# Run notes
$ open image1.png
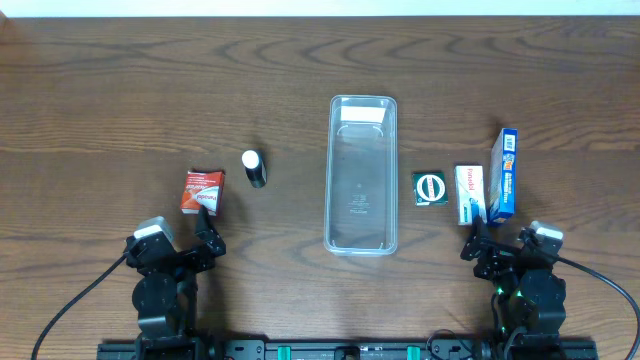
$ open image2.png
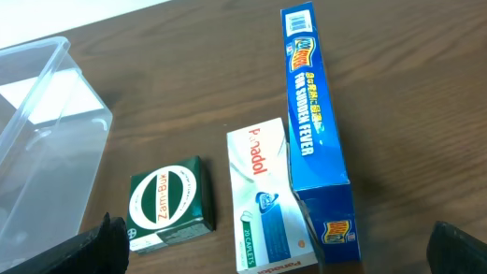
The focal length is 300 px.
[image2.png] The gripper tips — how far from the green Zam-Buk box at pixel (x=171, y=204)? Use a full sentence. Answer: The green Zam-Buk box at pixel (x=171, y=204) lies roughly 16.0 cm from the fingertips.
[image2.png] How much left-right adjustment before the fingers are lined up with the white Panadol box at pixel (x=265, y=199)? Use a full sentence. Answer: The left/right displacement of the white Panadol box at pixel (x=265, y=199) relative to the tool tip is 0.9 cm left.
